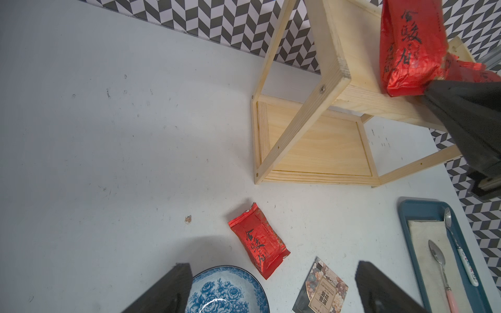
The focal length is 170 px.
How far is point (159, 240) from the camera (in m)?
0.248
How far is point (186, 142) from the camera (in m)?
0.309
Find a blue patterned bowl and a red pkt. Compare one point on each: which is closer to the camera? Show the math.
Blue patterned bowl: pixel (227, 290), depth ~ 24.6 cm
Red pkt: pixel (265, 246), depth ~ 27.1 cm
Depths: 24.6 < 27.1
Closer to the camera: blue patterned bowl
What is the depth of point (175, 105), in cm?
32.6
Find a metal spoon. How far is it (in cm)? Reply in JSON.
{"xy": [447, 216], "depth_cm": 47.9}
